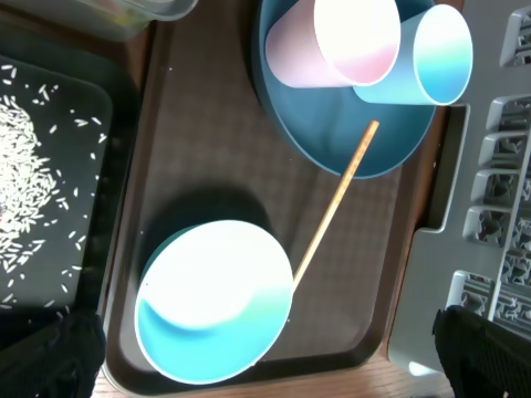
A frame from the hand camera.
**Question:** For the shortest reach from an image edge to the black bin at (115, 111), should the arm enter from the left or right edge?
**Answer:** left

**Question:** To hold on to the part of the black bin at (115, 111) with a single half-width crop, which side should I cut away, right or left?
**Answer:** right

